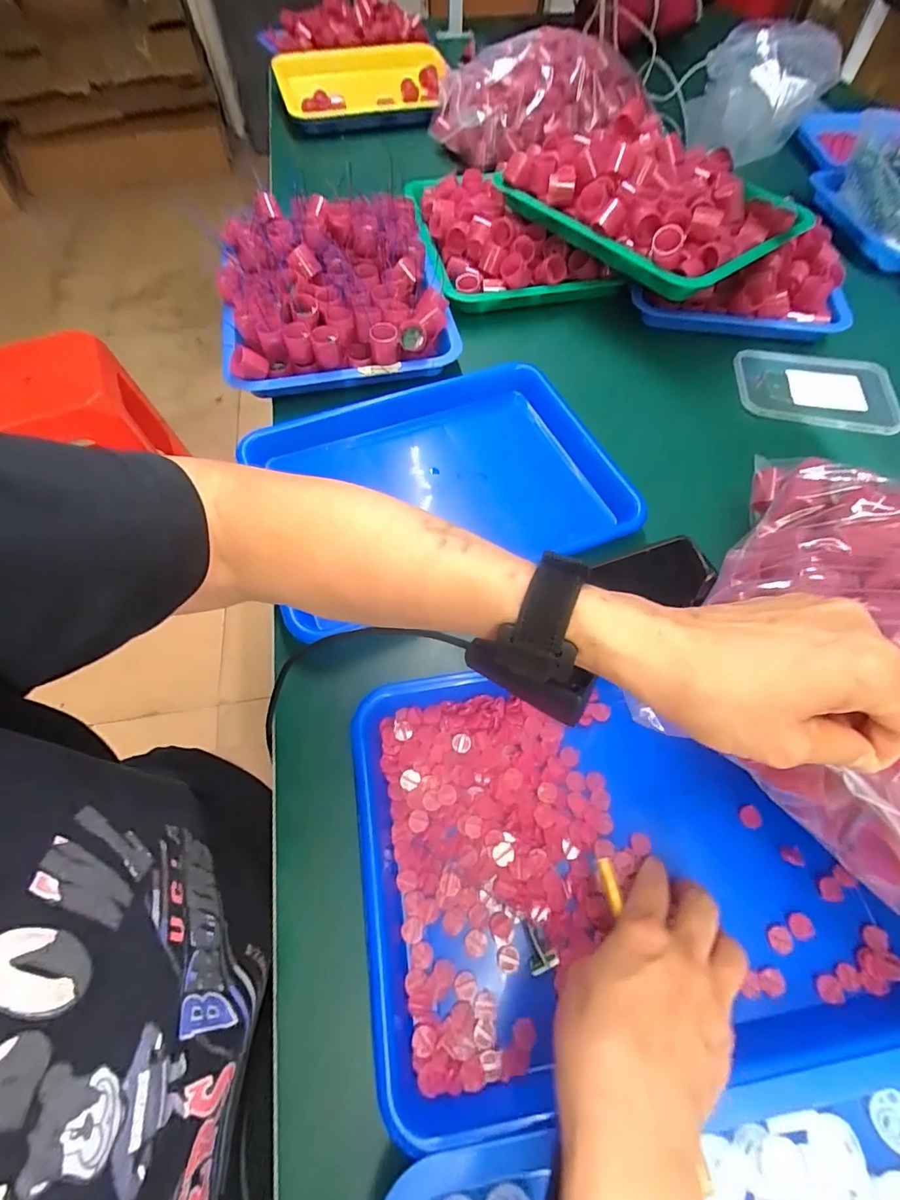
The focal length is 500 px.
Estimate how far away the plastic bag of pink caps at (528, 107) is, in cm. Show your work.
Edge pixels: (430, 133), (625, 59)
Actual size ~ 33.2 cm
Size in pixels = sqrt((625 - 430)**2 + (133 - 59)**2) = 209 px
Depth = focal length * actual size / size in pixels = 500 * 33.2 / 209 = 79.4 cm
